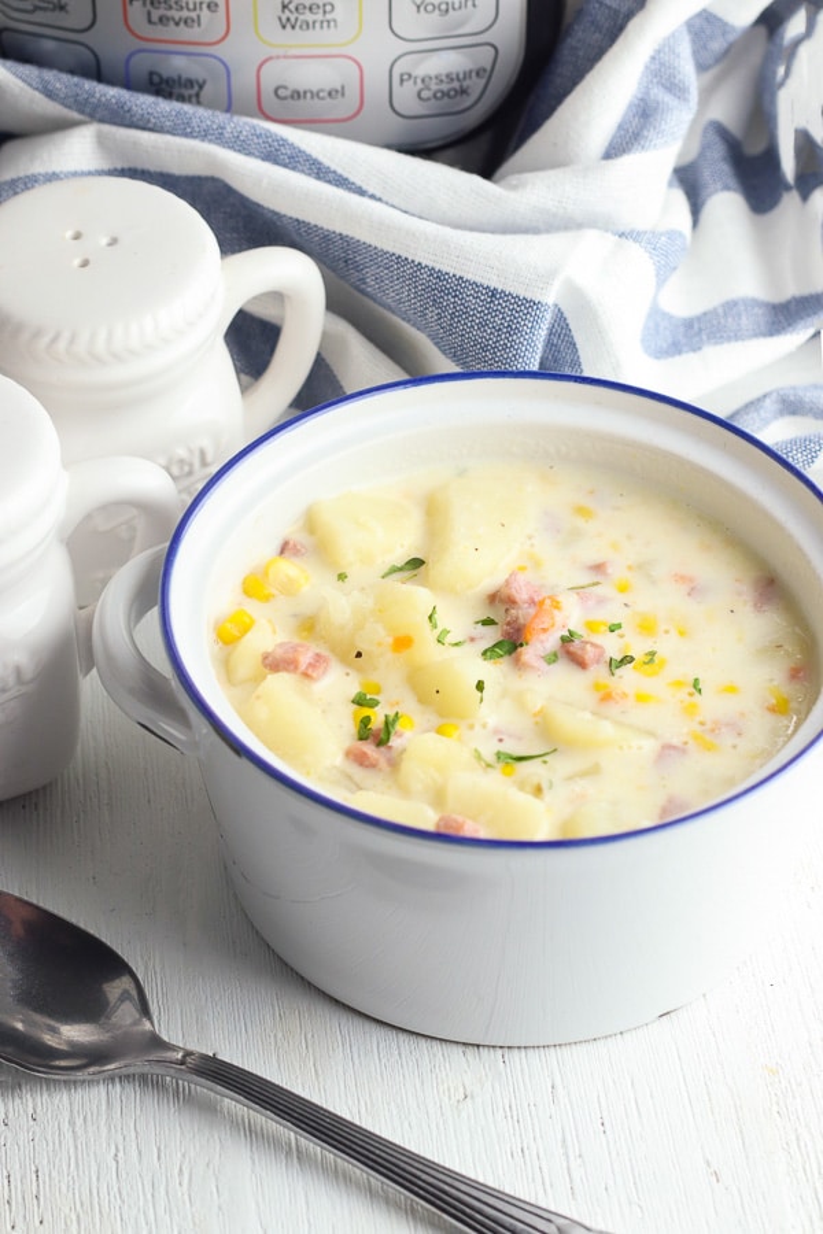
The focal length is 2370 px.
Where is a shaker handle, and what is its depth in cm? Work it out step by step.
Pixel: (117, 491)
Opposite edges: (81, 672), (133, 458)
Size in pixels = √((133 - 81)² + (672 - 458)²) = 220 px
Actual size ≈ 4.4 cm
Depth = focal length · actual size / size in pixels = 2370 · 4.4 / 220 = 47.4 cm
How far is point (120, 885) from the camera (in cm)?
47.0
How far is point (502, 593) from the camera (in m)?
0.469
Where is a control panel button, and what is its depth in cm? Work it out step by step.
Pixel: (442, 80)
Opposite edges: (391, 96), (494, 63)
Size in pixels = √((494 - 391)² + (96 - 63)²) = 108 px
Actual size ≈ 2.6 cm
Depth = focal length · actual size / size in pixels = 2370 · 2.6 / 108 = 57.1 cm
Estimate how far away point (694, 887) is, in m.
0.413
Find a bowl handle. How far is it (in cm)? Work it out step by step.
Pixel: (130, 660)
Opposite edges: (120, 569), (183, 753)
Size in pixels = √((183 - 120)² + (753 - 569)²) = 194 px
Actual size ≈ 3.6 cm
Depth = focal length · actual size / size in pixels = 2370 · 3.6 / 194 = 44.0 cm
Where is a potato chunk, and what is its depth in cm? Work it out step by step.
Pixel: (478, 525)
Opposite edges: (434, 588), (517, 468)
Size in pixels = √((517 - 434)² + (588 - 468)²) = 146 px
Actual size ≈ 3.0 cm
Depth = focal length · actual size / size in pixels = 2370 · 3.0 / 146 = 48.7 cm
